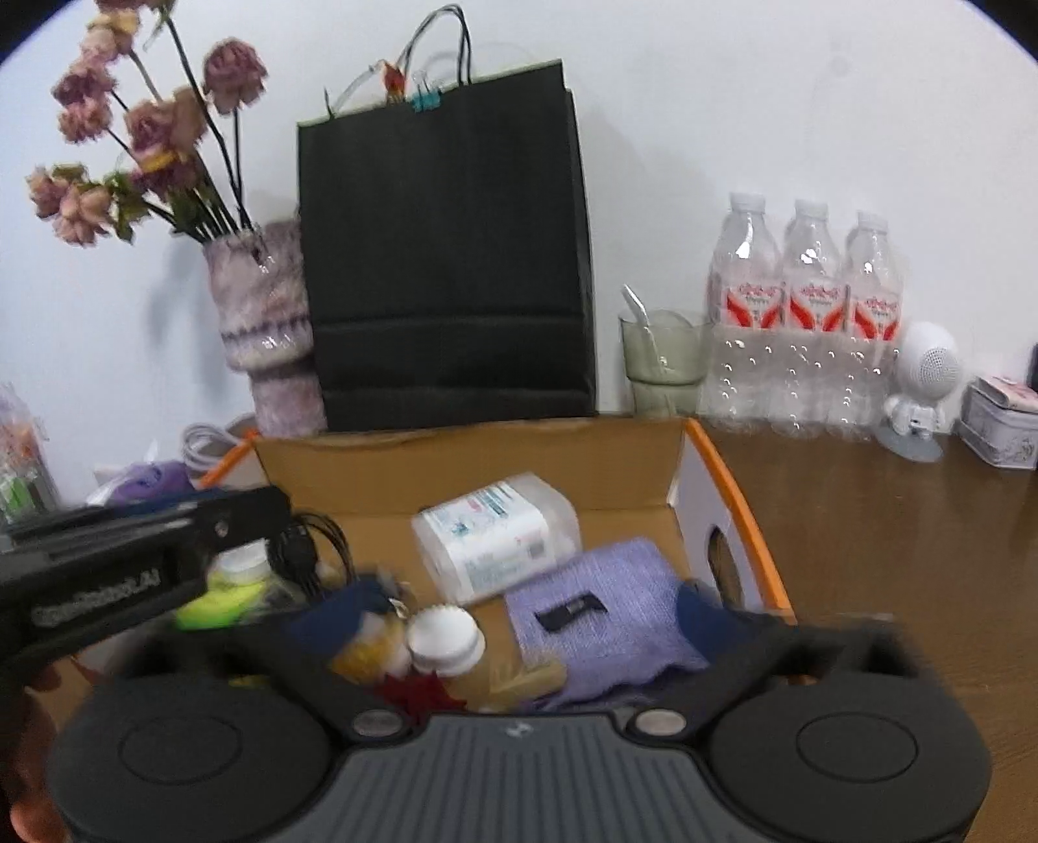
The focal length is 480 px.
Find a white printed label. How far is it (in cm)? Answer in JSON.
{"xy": [495, 537], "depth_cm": 25.1}
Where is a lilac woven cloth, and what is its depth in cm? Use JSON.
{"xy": [625, 645], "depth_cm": 22.7}
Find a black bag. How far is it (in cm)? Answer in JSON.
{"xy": [448, 249], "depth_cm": 35.0}
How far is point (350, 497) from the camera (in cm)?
34.8
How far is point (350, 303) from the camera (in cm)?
38.8
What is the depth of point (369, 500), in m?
0.347
